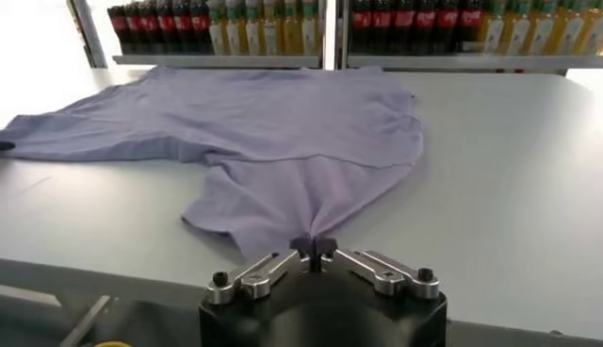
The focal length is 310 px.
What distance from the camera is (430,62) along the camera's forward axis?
2.340 ft
